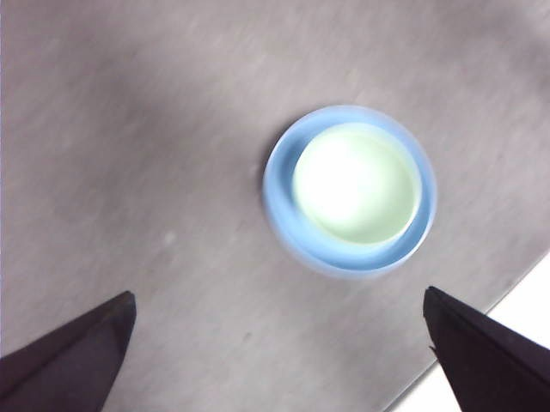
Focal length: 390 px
Camera distance of the bowl seen at (357, 183), in centimeters? Format: JSON
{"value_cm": 46.8}
Depth to the plate seen at (280, 207), please. I need it in centimeters. Format: JSON
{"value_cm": 44.8}
Estimate the distance from the camera to the surface at (340, 377). I need it in centimeters. Format: JSON
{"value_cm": 42.5}
Less than 20 cm from the camera: is that where the surface at (56, 137) is? Format: JSON
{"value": false}
Find the distance between the surface at (295, 49) and the camera. I need it in centimeters. Format: JSON
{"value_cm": 51.0}
